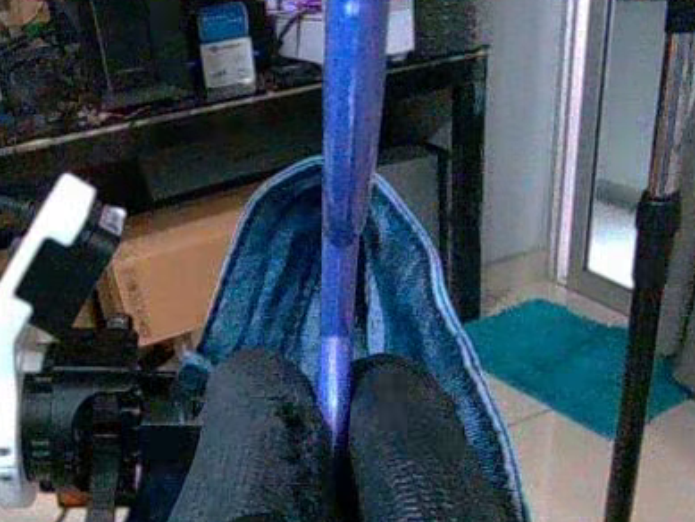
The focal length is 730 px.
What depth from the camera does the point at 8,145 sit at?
1150 mm

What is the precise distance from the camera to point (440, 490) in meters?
0.06

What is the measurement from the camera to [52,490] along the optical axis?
0.801 feet

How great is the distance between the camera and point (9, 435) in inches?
9.01

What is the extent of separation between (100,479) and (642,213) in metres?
0.53

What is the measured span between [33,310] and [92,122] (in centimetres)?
108.6

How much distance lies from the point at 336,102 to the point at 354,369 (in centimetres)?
3.2

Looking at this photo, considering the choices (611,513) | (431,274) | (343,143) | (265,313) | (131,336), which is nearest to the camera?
(343,143)

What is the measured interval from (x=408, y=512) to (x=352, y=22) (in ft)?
0.16

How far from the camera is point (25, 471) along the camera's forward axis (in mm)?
234

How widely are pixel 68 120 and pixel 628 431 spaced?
1.03 meters

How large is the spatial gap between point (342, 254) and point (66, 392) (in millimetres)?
181

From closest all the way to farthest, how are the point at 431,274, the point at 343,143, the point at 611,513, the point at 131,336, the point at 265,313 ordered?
1. the point at 343,143
2. the point at 431,274
3. the point at 265,313
4. the point at 131,336
5. the point at 611,513

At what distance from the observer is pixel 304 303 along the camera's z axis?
204 mm

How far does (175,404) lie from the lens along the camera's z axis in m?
0.24

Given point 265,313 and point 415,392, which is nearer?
point 415,392

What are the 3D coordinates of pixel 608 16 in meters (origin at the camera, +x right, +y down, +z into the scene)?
(0.550, -0.517, 1.636)

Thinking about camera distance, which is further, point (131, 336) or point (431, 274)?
point (131, 336)

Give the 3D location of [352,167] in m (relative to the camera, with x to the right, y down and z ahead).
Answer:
(0.000, -0.010, 0.081)

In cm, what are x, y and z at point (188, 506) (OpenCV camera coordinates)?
(-1.5, 2.3, 6.5)

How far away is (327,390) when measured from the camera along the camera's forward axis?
8.3 centimetres

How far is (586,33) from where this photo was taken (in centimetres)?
166.4
